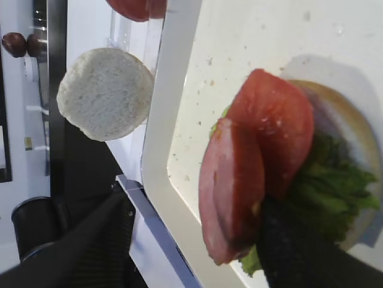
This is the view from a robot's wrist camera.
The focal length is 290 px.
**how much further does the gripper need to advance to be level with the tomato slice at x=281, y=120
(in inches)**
0.8 inches

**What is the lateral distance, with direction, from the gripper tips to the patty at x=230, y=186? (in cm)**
right by 1.4 centimeters

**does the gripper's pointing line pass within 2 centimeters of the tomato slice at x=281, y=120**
no

